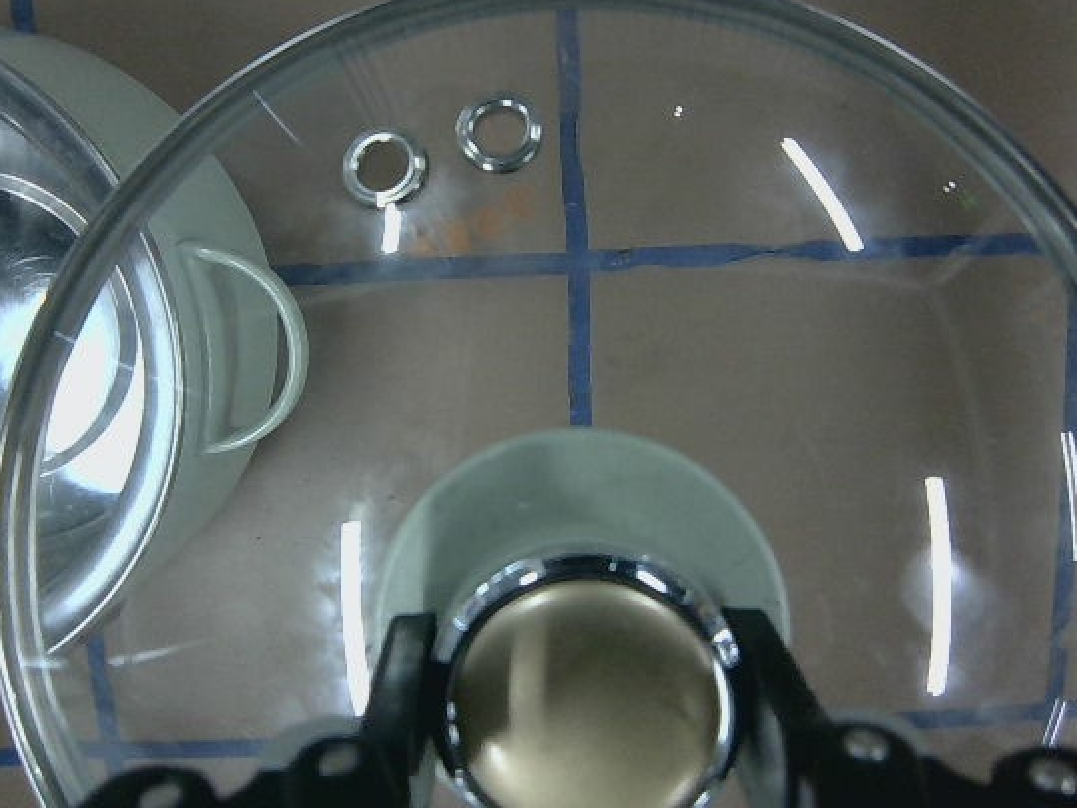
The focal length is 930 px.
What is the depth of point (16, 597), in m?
0.193
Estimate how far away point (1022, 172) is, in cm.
17.8
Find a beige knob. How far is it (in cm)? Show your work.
Location: (585, 697)
Edge pixels: (451, 694), (717, 694)
Span in pixels = 717 - 451 = 266 px
True span ≈ 3.6 cm
Depth = focal length * true span / span in pixels = 930 * 3.6 / 266 = 12.6 cm
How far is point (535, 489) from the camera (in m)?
0.152
